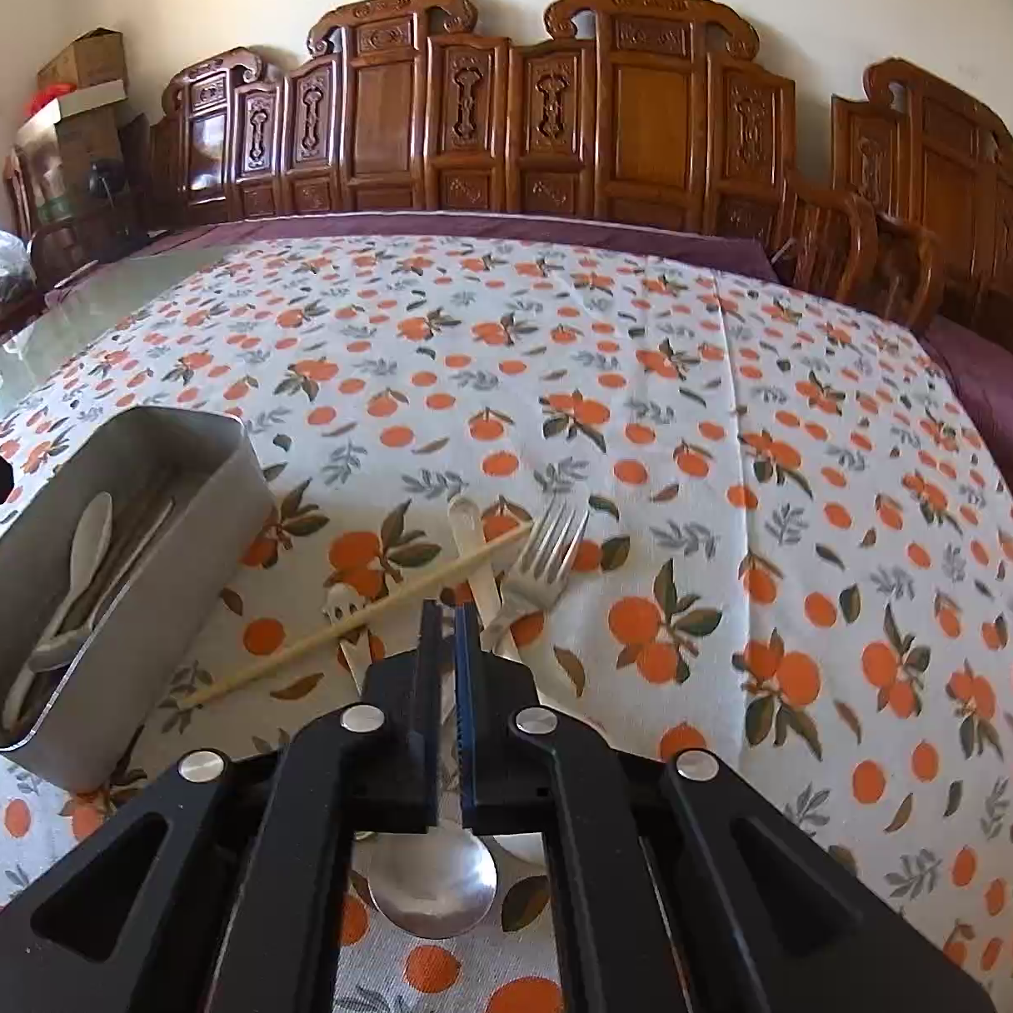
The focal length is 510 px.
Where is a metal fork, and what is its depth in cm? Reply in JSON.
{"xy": [535, 582], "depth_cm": 23.5}
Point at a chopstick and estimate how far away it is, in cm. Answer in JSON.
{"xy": [466, 563], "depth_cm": 24.6}
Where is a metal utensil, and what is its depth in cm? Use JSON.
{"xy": [91, 536], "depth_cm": 25.2}
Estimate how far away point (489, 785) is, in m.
0.069
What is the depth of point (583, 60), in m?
0.873
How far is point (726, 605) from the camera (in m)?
0.216
